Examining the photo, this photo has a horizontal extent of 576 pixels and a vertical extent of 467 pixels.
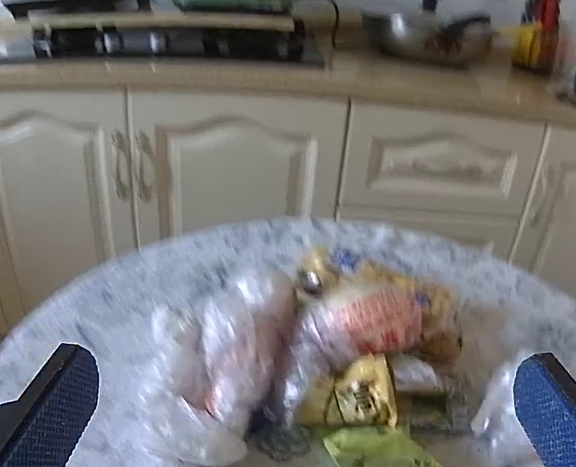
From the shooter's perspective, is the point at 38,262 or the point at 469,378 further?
the point at 38,262

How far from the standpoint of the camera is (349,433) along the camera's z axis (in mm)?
295

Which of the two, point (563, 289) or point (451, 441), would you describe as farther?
point (563, 289)

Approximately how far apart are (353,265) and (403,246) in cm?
12.6

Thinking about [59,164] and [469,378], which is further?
[59,164]

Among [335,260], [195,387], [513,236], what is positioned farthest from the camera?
[513,236]

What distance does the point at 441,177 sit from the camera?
940mm

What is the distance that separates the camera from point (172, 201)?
0.968 m

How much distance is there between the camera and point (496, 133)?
2.924 ft

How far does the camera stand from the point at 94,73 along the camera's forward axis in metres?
0.832

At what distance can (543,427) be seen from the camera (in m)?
0.097

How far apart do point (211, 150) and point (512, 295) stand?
61.6 cm

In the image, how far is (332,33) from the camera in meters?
1.169

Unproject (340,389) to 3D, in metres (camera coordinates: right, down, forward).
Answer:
(0.035, 0.104, 0.323)

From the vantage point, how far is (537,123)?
2.883 feet

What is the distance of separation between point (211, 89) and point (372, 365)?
660 mm

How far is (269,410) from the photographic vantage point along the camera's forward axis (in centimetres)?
32.7

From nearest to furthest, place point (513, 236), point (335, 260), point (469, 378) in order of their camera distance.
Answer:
point (469, 378), point (335, 260), point (513, 236)

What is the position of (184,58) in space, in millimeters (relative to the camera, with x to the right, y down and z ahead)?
(-199, -332, 907)

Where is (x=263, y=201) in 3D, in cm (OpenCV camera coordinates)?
(-4.6, -6.0, 96.8)

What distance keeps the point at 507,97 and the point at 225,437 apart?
0.852 metres

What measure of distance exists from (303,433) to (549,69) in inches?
48.34

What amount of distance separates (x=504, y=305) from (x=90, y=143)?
0.776 m
